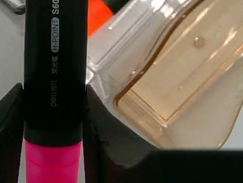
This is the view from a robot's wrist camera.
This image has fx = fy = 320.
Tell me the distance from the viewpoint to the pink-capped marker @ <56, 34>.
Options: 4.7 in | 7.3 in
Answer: 4.7 in
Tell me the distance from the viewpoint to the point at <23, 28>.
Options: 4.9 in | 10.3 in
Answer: 10.3 in
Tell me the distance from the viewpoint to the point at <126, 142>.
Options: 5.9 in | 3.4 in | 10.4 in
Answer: 3.4 in
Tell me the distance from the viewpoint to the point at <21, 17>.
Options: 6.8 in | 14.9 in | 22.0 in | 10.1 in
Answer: 10.1 in
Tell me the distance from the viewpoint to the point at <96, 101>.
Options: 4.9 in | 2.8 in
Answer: 4.9 in
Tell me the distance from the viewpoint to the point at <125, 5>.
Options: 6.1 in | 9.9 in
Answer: 9.9 in
